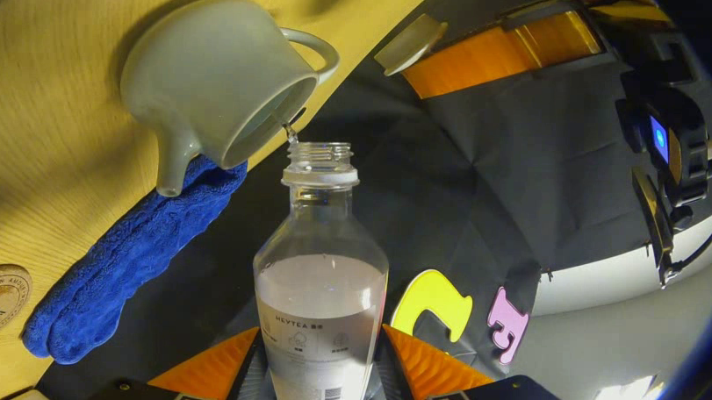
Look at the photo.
In this picture, how far from the camera is the bottle located at (321, 296)?
[A] 9.7 cm [B] 15.4 cm [C] 3.8 cm [D] 6.1 cm
-> A
I'd like the distance from the camera to the spot at pixel (384, 156).
[A] 158.9 cm [B] 76.2 cm [C] 331.3 cm [D] 690.9 cm
-> B
Estimate the extra distance from the camera to the spot at pixel (448, 203) compared with the spot at pixel (349, 305).
[A] 16.2 cm [B] 75.7 cm [C] 35.0 cm
-> B
Which would the camera see as farther away: the spot at pixel (204, 248) or the spot at pixel (370, 189)?
[A] the spot at pixel (204, 248) [B] the spot at pixel (370, 189)
-> B
What's the camera's distance to the spot at pixel (308, 134)?
[A] 70.8 cm [B] 137.5 cm
-> A
what is distance between the spot at pixel (437, 306) and the bottle located at (321, 296)
[A] 72.3 cm [B] 196.2 cm [C] 119.1 cm [D] 323.2 cm
-> A
From where this photo was taken, how far away is the spot at pixel (437, 306)?
[A] 40.5 cm [B] 70.9 cm
-> B
